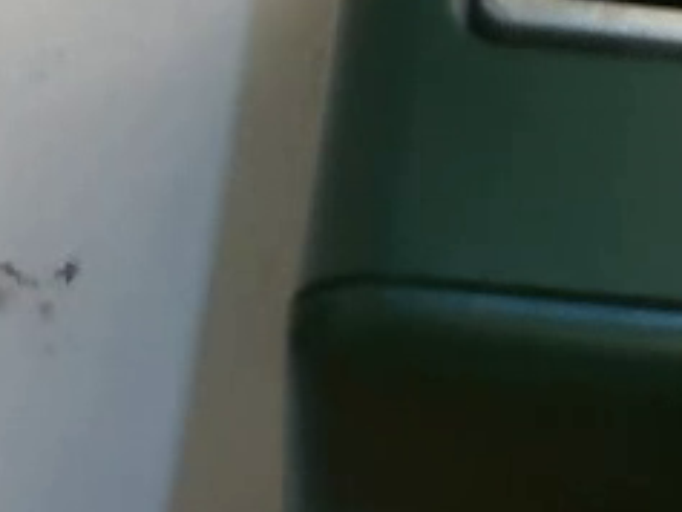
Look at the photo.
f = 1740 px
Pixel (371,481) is 12.5 cm above the work surface.
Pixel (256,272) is 0.0 cm above the work surface.
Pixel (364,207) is 15.8 cm above the work surface.
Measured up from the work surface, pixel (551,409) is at 14.8 cm.
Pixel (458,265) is 15.9 cm above the work surface.
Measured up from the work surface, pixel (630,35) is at 16.0 cm.
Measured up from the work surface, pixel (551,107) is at 16.0 cm.
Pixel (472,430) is 14.2 cm above the work surface.
